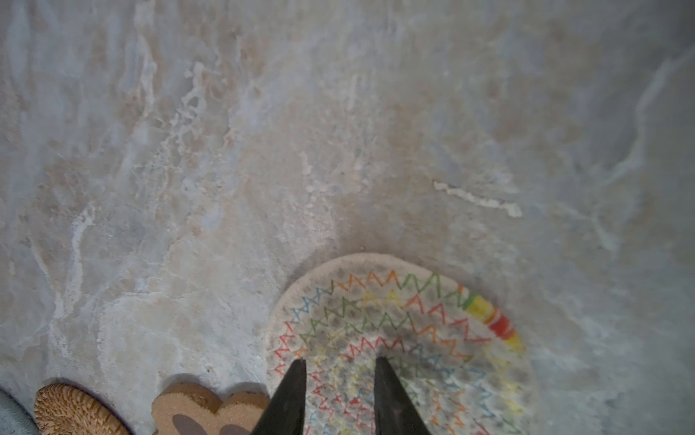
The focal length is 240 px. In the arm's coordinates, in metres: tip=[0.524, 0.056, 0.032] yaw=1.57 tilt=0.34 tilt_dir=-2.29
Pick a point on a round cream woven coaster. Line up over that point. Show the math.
Round cream woven coaster: at (395, 320)
Spot straight below the gripper: (342, 358)
Gap right in the image ≈ 0.020 m
Gap up in the image ≈ 0.020 m
Image right, in the arm's axes = (cos(yaw), sin(yaw)) = (cos(1.57), sin(1.57)) = (0.001, 1.000)
Image up, in the arm's axes = (-sin(yaw), cos(yaw)) = (-1.000, 0.001)
Move = gap right × image right + gap up × image up = 0.020 × (0.001, 1.000) + 0.020 × (-1.000, 0.001) = (-0.020, 0.020) m
Goal = tip + move = (0.524, 0.056) + (-0.020, 0.020) = (0.504, 0.076) m
Length of the move = √((-0.020)² + 0.020²) = 0.028 m
Already lined up (within 0.02 m)? 0.028 ≥ 0.02, so no
